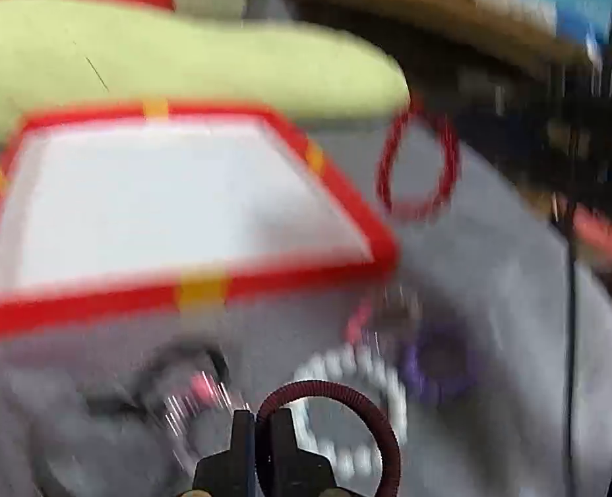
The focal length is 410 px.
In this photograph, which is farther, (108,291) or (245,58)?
(245,58)

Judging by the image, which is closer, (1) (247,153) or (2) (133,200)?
(2) (133,200)

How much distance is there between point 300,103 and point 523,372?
0.373m

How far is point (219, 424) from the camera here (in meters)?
0.157

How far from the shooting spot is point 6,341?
0.162 meters

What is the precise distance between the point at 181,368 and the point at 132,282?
51mm

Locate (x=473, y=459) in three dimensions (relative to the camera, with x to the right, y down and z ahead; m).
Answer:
(0.088, 0.101, 0.172)

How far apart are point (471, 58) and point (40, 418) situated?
1.019m

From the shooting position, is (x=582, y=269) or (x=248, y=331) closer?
(x=248, y=331)

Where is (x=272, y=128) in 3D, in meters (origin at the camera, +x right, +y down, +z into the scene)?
(-0.032, -0.127, 0.412)

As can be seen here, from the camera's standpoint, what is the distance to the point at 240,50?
0.396m

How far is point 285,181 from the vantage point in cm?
32.7

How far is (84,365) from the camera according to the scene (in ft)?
0.536

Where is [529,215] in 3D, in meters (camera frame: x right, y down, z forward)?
(0.277, -0.051, 0.447)

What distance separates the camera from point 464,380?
20.9 cm

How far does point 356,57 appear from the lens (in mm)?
486

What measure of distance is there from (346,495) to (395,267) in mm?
209

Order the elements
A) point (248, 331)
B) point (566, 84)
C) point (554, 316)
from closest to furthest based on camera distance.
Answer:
point (566, 84) < point (248, 331) < point (554, 316)

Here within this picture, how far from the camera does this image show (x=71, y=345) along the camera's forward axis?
0.170 meters

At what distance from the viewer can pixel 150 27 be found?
341 mm

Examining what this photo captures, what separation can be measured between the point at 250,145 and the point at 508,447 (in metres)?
0.320

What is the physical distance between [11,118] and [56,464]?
337mm

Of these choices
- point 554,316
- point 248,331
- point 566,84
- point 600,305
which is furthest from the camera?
point 600,305
